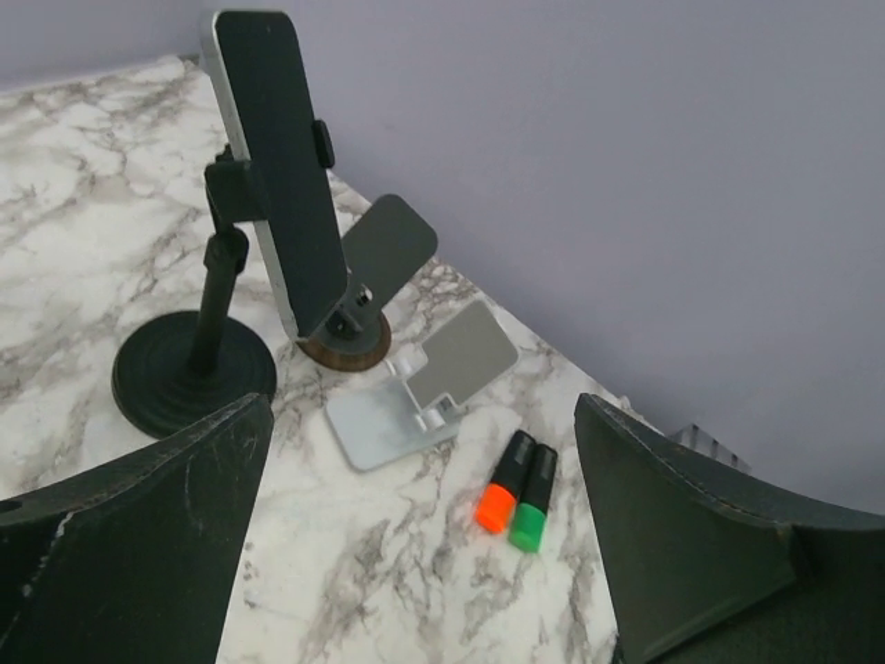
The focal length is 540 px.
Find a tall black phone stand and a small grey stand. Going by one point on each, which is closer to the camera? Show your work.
Tall black phone stand: at (188, 363), depth ≈ 38.9 cm
Small grey stand: at (397, 418), depth ≈ 46.0 cm
Depths: 38.9 < 46.0
Closer to the camera: tall black phone stand
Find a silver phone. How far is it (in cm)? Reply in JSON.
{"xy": [253, 65], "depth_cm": 22.5}
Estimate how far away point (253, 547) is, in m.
0.36
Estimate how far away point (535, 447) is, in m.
0.51
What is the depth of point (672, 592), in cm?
8.6
